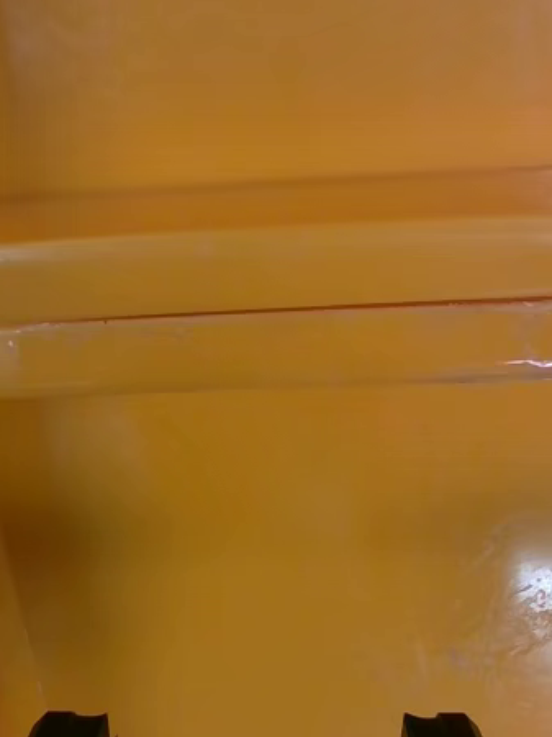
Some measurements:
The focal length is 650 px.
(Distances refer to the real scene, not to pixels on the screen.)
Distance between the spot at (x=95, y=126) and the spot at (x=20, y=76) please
0.9 inches
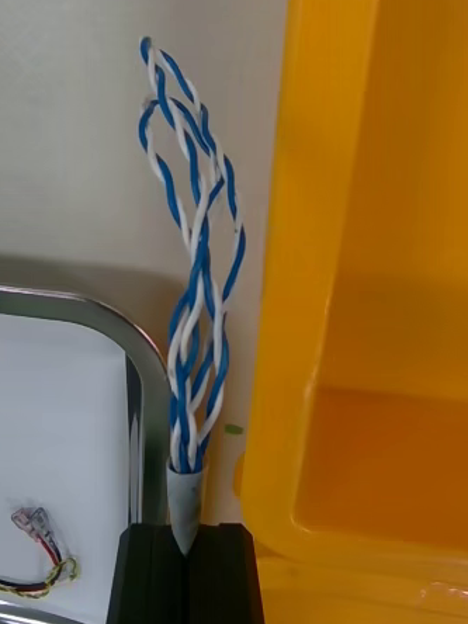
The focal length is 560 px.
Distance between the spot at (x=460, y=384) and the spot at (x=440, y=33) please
5.0 inches
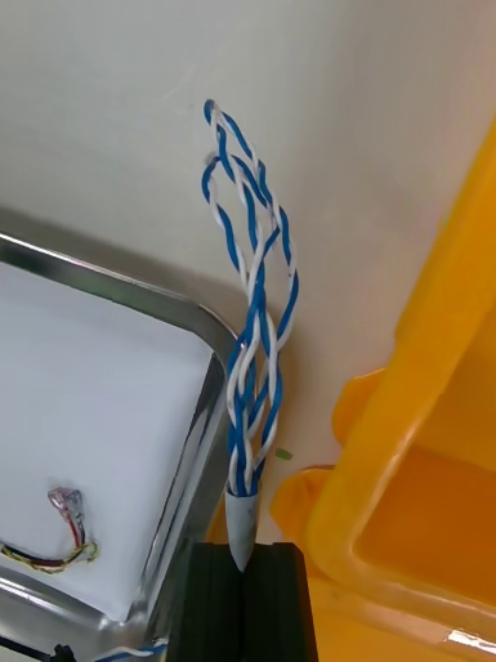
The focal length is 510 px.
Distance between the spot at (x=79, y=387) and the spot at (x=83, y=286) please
2.7 inches
